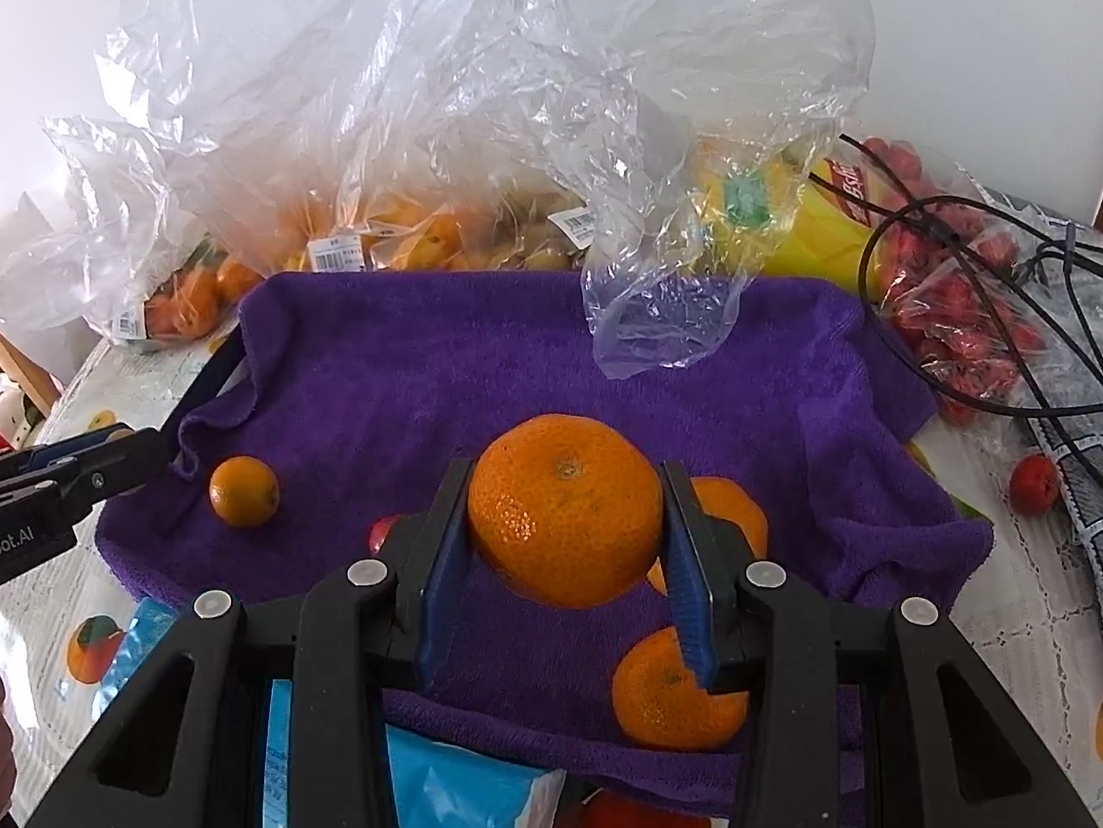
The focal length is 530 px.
farther one between the large orange at pixel (563,505) and the purple towel at pixel (383,377): The purple towel.
the large orange at pixel (563,505)_width: 3.7 centimeters.
distance from the purple towel at pixel (383,377) to the large orange at pixel (563,505): 20.1 centimeters.
